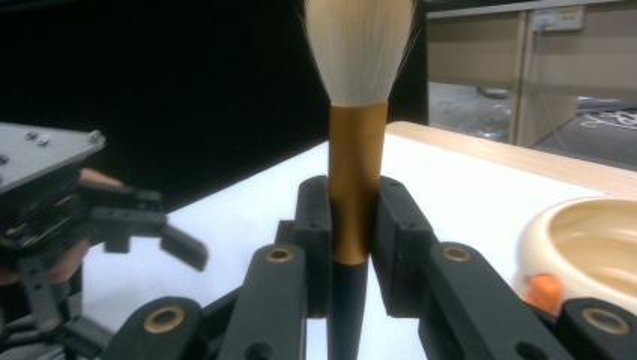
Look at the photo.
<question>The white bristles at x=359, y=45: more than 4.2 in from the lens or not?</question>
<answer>No</answer>
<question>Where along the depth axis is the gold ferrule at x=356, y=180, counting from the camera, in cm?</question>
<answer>Approx. 9.0 cm</answer>
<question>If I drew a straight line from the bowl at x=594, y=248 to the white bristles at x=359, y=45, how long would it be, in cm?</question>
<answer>Approx. 22.5 cm</answer>
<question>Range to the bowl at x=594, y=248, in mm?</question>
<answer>Approx. 207 mm</answer>
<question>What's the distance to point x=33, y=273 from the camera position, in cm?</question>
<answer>Approx. 18.6 cm</answer>
